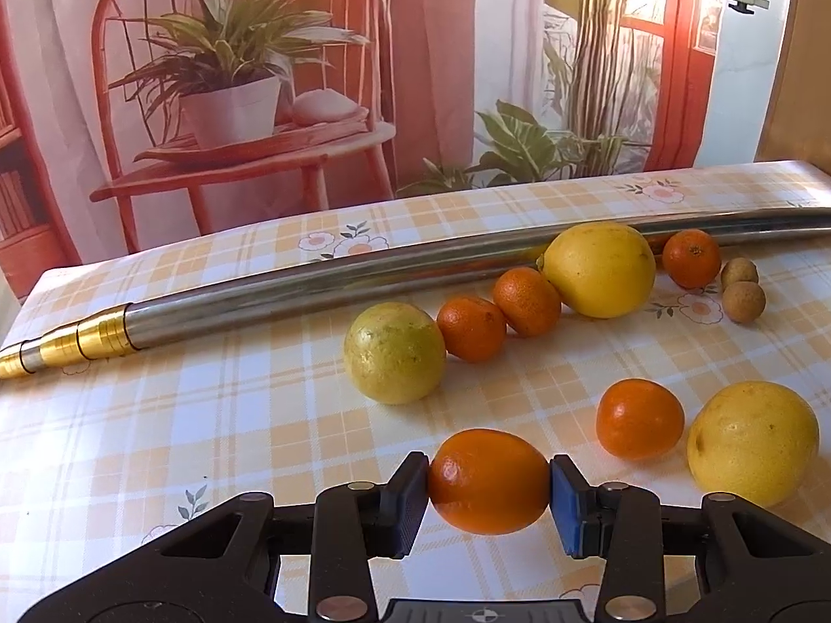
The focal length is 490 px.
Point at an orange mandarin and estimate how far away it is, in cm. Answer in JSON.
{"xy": [489, 480], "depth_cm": 13.5}
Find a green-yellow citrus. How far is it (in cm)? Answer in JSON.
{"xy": [395, 352], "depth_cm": 21.1}
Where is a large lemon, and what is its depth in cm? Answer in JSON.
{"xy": [598, 270], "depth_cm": 24.7}
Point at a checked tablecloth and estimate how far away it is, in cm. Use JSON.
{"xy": [233, 430], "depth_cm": 21.7}
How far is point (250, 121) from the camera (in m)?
0.550
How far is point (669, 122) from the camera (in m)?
0.681
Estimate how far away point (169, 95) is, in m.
0.482
